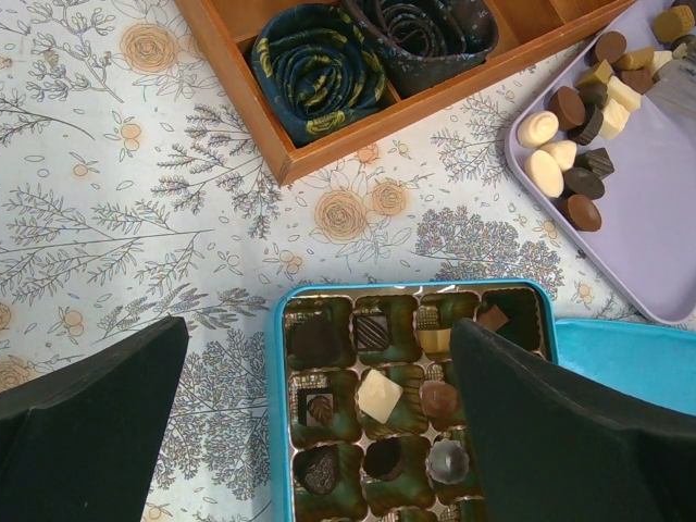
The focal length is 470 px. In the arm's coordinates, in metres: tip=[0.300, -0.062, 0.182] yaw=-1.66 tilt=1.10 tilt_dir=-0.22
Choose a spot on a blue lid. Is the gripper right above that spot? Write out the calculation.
Blue lid: pixel (663, 364)
Where the gripper would land: (267, 344)
Offset right in the image ~ 0.331 m
Offset up in the image ~ -0.013 m
Image right, in the arm's axes = (cos(yaw), sin(yaw)) = (cos(-1.66), sin(-1.66)) = (-0.089, -0.996)
Image up, in the arm's axes = (-sin(yaw), cos(yaw)) = (0.996, -0.089)
Move = offset right * image right + offset up * image up = 0.331 * (-0.089, -0.996) + (-0.013) * (0.996, -0.089) = (-0.042, -0.329) m
New position = tip + move = (0.300, -0.062) + (-0.042, -0.329) = (0.258, -0.391) m
Distance to move = sqrt((-0.042)**2 + (-0.329)**2) = 0.332 m
Lined up (within 0.02 m)? 0.332 >= 0.02, so no
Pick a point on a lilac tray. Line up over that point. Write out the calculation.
Lilac tray: pixel (693, 182)
Where the gripper would land: (267, 344)
Offset right in the image ~ 0.390 m
Offset up in the image ~ 0.151 m
Image right, in the arm's axes = (cos(yaw), sin(yaw)) = (cos(-1.66), sin(-1.66)) = (-0.089, -0.996)
Image up, in the arm's axes = (-sin(yaw), cos(yaw)) = (0.996, -0.089)
Move = offset right * image right + offset up * image up = 0.390 * (-0.089, -0.996) + 0.151 * (0.996, -0.089) = (0.116, -0.402) m
New position = tip + move = (0.300, -0.062) + (0.116, -0.402) = (0.416, -0.464) m
Distance to move = sqrt(0.116**2 + (-0.402)**2) = 0.418 m
Lined up before moving (within 0.02 m)? 0.418 >= 0.02, so no
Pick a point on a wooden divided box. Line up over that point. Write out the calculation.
Wooden divided box: pixel (542, 24)
Where the gripper would land: (267, 344)
Offset right in the image ~ 0.217 m
Offset up in the image ~ 0.259 m
Image right, in the arm's axes = (cos(yaw), sin(yaw)) = (cos(-1.66), sin(-1.66)) = (-0.089, -0.996)
Image up, in the arm's axes = (-sin(yaw), cos(yaw)) = (0.996, -0.089)
Move = offset right * image right + offset up * image up = 0.217 * (-0.089, -0.996) + 0.259 * (0.996, -0.089) = (0.239, -0.239) m
New position = tip + move = (0.300, -0.062) + (0.239, -0.239) = (0.539, -0.301) m
Distance to move = sqrt(0.239**2 + (-0.239)**2) = 0.338 m
Lined up before moving (within 0.02 m)? 0.338 >= 0.02, so no
